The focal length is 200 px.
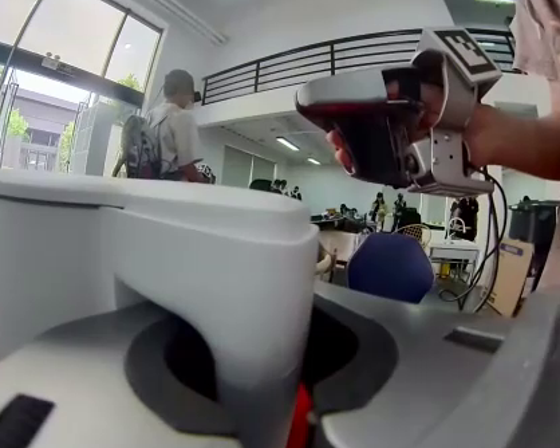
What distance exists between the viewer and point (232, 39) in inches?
116.46

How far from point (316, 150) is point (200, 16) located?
4.244m

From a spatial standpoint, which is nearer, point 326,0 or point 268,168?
point 326,0

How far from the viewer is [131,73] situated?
7.236 ft

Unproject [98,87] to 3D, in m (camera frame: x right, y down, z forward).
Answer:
(-2.711, -1.949, 1.836)

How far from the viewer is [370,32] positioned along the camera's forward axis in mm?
2105

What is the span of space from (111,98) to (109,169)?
1178 millimetres

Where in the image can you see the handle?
[239, 301]

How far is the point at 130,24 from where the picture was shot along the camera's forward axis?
179.0cm

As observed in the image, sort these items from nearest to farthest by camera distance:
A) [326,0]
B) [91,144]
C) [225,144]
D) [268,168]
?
1. [91,144]
2. [326,0]
3. [225,144]
4. [268,168]

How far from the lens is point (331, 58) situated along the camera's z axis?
2.399m

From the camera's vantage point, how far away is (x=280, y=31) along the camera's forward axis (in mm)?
2591

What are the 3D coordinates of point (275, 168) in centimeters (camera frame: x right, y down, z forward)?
(-11.5, -164.2, 583.8)

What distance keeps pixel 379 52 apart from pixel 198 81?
3344 mm

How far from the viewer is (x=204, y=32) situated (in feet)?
8.931

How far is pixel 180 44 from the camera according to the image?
100.74 inches

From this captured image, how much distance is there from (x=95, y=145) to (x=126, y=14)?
269.8 cm

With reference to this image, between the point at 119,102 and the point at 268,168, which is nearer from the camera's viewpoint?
the point at 119,102
